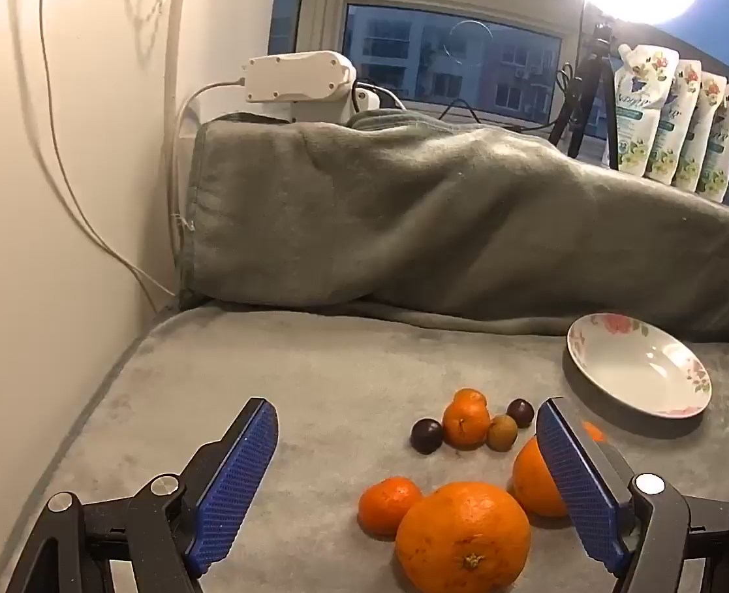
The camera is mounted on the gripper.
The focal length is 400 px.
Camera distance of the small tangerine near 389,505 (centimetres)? Maybe 21.2 cm.
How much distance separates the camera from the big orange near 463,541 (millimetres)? Close to 165 mm.
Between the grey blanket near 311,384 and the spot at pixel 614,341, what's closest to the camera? Should be the grey blanket near 311,384.
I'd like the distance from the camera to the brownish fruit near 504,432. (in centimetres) I'd estimate 28.2 cm.
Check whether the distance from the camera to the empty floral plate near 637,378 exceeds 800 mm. Nope.
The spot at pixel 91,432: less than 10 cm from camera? Nope.
